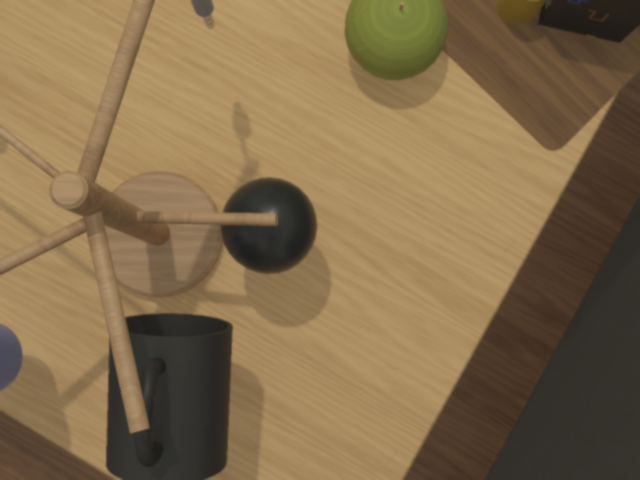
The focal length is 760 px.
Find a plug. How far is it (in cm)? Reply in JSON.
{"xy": [204, 11], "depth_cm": 48.9}
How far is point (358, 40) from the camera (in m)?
0.568
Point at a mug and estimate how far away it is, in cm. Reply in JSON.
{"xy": [177, 399], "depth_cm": 45.0}
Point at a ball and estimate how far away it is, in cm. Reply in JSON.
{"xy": [270, 240], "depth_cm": 49.3}
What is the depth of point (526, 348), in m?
1.426
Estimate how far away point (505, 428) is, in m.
1.412
